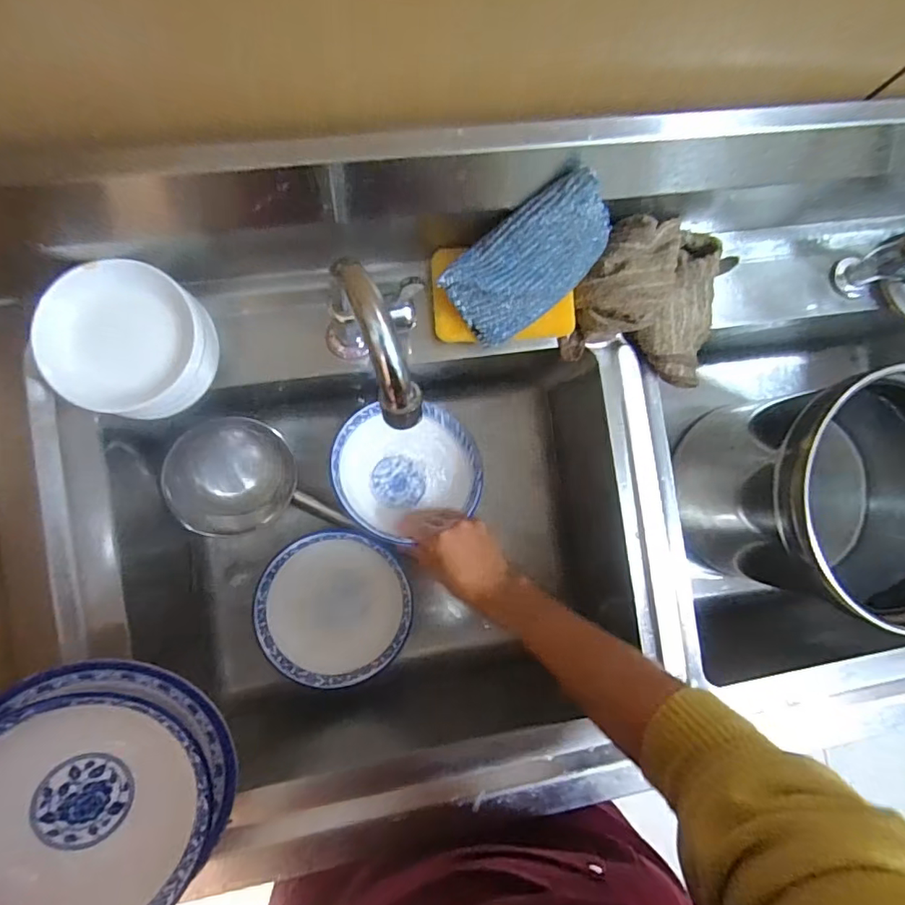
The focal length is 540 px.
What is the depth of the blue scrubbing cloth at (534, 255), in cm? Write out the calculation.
Edge pixels: (461, 318), (604, 200)
Real size ≈ 13.3 cm
Size in pixels = √((604 - 461)² + (318 - 200)²) = 185 px
Distance = focal length · real size / size in pixels = 540 · 13.3 / 185 = 38.8 cm
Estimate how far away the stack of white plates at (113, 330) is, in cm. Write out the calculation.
Edge pixels: (29, 339), (218, 339)
Real size ≈ 13.3 cm
Size in pixels = 218 - 29 = 189 px
Distance = focal length · real size / size in pixels = 540 · 13.3 / 189 = 38.0 cm
